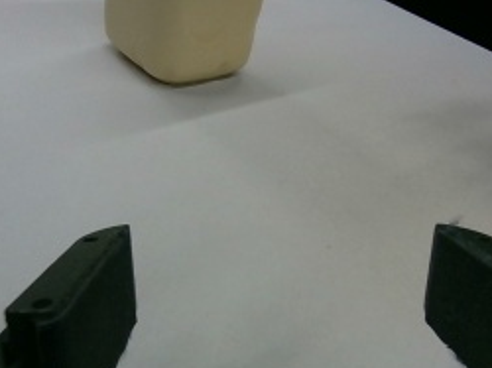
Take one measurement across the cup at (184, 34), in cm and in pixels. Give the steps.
Real size ≈ 9.7 cm
Opposite edges: (107, 34), (252, 34)
Apparent size = 252 − 107 = 145 px
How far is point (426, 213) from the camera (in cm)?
24.1
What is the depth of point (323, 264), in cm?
19.4
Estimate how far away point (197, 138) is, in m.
0.246
